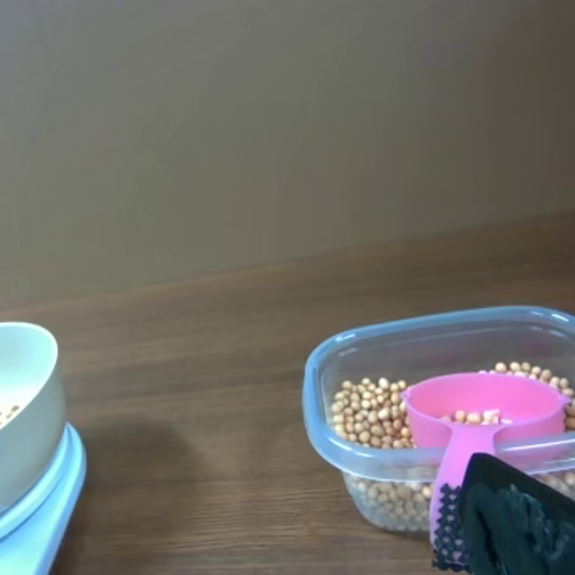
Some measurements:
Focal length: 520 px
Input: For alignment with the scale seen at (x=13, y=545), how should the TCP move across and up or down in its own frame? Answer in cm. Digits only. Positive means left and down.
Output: 12, 19
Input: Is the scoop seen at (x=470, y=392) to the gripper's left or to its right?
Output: right
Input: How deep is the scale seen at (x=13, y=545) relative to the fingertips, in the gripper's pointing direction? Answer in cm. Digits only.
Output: 14
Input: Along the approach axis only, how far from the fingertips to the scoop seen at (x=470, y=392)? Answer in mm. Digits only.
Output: 176
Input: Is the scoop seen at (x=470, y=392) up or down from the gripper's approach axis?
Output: down
